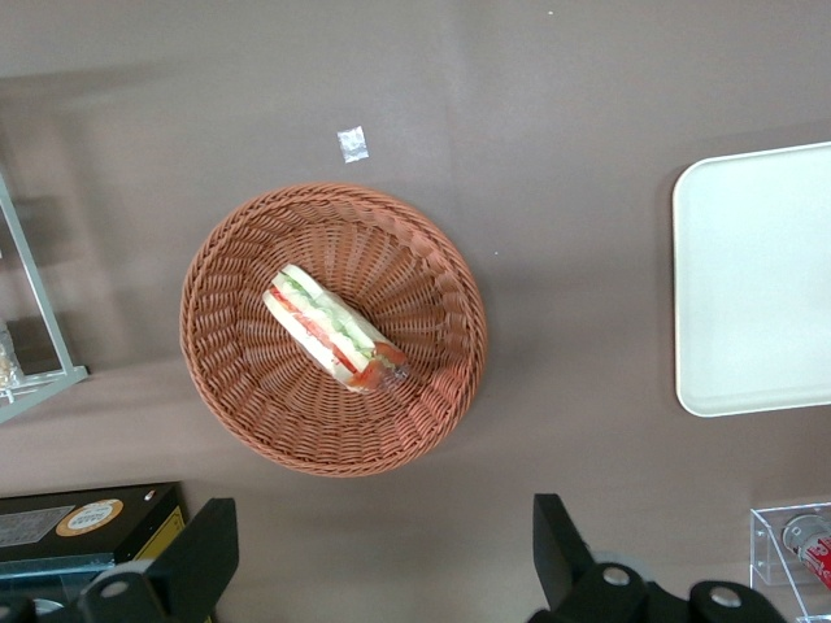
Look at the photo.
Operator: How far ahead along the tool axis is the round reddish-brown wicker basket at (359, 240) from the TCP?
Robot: Estimated 13.9in.
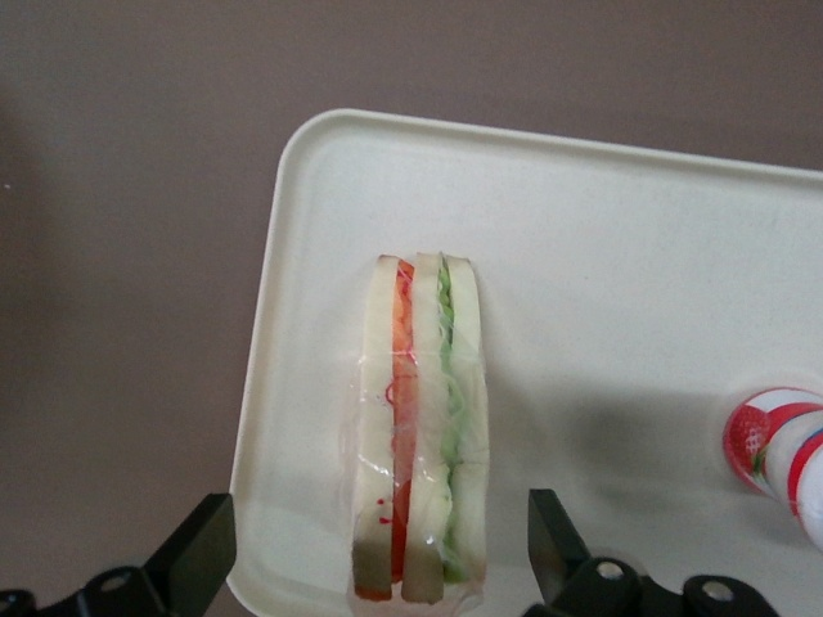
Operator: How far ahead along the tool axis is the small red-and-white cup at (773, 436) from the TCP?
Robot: Estimated 1.1in.
